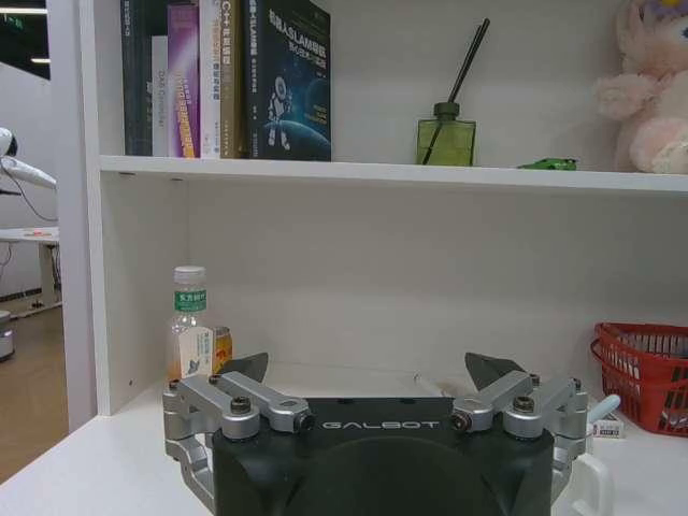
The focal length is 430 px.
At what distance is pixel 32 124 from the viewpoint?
4.166 metres

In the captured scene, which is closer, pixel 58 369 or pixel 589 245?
pixel 589 245

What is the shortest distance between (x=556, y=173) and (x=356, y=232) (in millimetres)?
349

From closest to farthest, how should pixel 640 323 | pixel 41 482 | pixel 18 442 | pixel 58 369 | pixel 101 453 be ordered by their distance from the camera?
1. pixel 41 482
2. pixel 101 453
3. pixel 640 323
4. pixel 18 442
5. pixel 58 369

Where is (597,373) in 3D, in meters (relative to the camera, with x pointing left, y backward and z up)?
(-0.435, -0.727, -0.188)

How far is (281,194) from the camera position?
74.6 centimetres

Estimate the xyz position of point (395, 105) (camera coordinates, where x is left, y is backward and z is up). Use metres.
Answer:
(-0.083, -0.708, 0.266)

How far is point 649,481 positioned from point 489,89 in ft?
1.923

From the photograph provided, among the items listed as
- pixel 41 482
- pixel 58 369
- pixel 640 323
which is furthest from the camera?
pixel 58 369

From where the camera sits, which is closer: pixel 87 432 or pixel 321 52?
pixel 87 432

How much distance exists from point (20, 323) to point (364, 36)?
3.901 m

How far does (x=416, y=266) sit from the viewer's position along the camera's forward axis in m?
0.741

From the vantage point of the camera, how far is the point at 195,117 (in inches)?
22.47

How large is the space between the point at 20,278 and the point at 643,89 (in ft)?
16.767

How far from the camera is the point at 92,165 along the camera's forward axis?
46.8cm

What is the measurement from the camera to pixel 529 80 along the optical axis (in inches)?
26.94

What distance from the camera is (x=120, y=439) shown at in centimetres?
51.7

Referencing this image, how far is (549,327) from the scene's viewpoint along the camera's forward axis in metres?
0.735

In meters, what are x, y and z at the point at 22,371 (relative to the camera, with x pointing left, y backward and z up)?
(1.924, -2.504, -0.635)

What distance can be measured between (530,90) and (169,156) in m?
0.571

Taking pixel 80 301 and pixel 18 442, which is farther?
pixel 18 442

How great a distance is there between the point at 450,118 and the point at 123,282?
1.791 feet

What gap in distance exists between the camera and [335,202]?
2.423 ft
